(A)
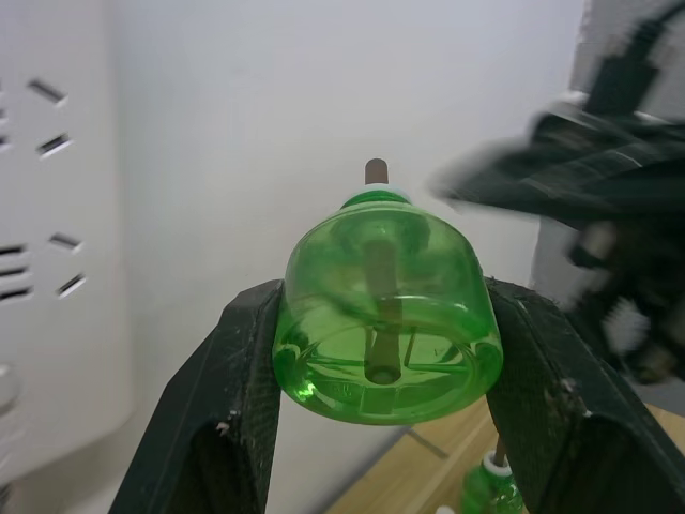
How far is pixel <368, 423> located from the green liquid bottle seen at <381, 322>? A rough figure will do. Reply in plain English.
Straight line: 25 millimeters.
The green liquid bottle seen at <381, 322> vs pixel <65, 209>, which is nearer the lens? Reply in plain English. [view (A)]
The green liquid bottle seen at <381, 322>, by the look of it.
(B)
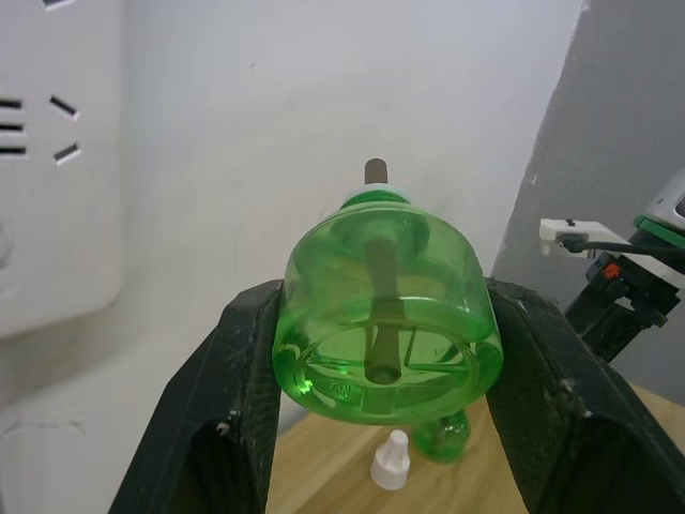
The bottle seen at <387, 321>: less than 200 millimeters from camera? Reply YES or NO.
YES
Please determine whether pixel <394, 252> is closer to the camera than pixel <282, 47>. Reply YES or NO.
YES
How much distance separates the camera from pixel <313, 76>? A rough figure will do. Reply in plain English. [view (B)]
Approximately 252 millimeters.
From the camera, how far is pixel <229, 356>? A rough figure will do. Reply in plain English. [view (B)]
The camera is 67 millimeters from pixel <229, 356>.
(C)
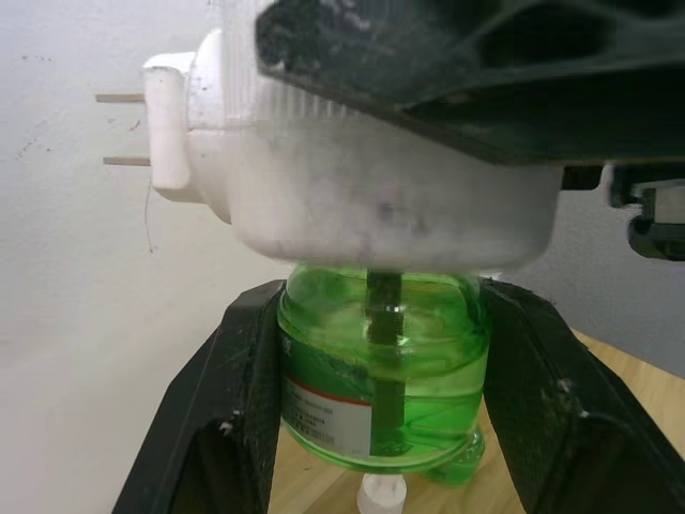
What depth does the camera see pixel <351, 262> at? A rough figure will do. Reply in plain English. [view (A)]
That's 79 millimeters.
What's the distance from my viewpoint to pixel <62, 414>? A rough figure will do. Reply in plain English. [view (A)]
Estimated at 150 millimeters.
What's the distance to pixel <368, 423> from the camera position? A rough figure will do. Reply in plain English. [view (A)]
84 millimeters from the camera.
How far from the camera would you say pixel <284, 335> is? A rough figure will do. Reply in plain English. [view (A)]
76 millimeters from the camera.
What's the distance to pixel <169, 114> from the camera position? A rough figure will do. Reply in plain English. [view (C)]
That's 64 millimeters.
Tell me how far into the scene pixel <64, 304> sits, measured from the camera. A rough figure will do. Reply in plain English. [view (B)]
161 millimeters or so.
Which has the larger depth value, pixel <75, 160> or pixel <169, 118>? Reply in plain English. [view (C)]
Pixel <75, 160> is the more distant one.
